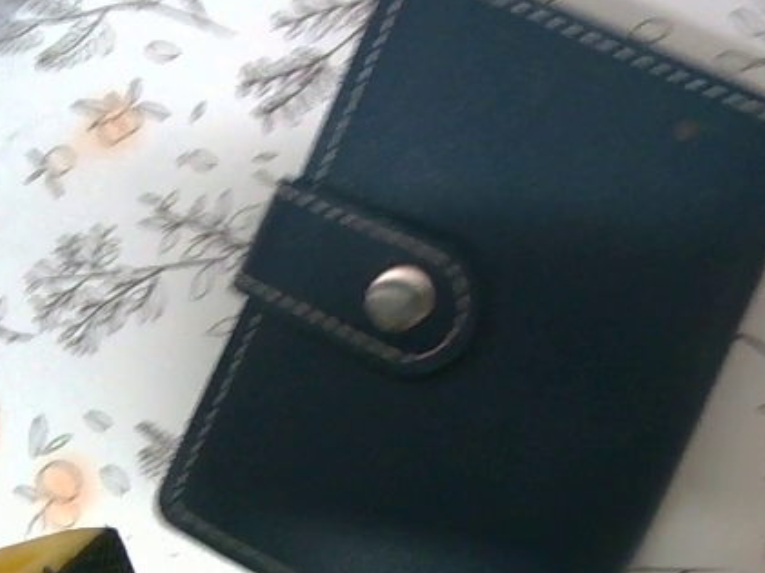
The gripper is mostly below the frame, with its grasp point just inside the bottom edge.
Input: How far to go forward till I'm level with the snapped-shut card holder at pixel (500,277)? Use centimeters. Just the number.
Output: 3.3
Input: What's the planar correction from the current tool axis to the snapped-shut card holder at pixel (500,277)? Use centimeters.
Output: 0.4 to the right, 2.6 up
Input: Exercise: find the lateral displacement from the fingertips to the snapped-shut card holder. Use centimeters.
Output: 0.4 to the right
